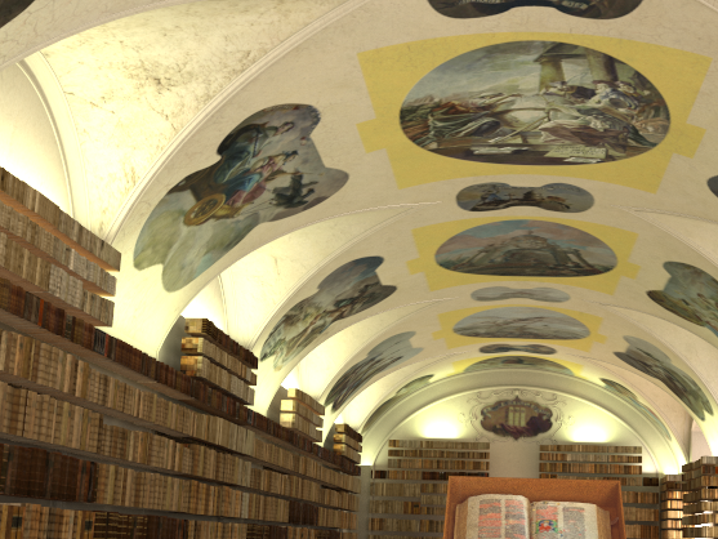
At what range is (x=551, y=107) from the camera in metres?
15.9

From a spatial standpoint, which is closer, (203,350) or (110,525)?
(110,525)

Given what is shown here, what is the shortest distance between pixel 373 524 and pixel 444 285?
45.7ft

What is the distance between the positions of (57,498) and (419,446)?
26333mm

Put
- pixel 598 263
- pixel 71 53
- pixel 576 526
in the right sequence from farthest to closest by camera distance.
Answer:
pixel 598 263, pixel 71 53, pixel 576 526

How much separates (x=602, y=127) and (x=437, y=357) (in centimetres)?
1979

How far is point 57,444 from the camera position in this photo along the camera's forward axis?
40.6 ft

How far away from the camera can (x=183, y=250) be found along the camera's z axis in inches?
651

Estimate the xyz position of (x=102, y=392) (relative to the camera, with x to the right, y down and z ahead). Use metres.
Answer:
(-2.98, 1.45, 13.69)

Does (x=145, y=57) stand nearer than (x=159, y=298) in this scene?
Yes

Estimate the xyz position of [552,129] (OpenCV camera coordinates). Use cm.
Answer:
(284, -206, 1668)

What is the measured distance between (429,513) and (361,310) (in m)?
13.8

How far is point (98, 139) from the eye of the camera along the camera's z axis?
14.1 meters

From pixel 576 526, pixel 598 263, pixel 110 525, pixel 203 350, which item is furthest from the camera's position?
pixel 598 263

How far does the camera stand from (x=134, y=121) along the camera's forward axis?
13.9 meters

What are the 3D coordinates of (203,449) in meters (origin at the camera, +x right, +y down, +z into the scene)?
(-2.41, 2.80, 17.97)

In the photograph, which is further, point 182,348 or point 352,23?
point 182,348

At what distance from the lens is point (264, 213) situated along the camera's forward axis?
17.5m

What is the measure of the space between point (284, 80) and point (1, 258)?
4.36m

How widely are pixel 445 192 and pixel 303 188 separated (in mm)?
3121

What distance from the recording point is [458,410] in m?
38.8

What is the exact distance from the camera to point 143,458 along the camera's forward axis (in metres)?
15.1

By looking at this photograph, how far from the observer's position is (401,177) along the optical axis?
60.5ft
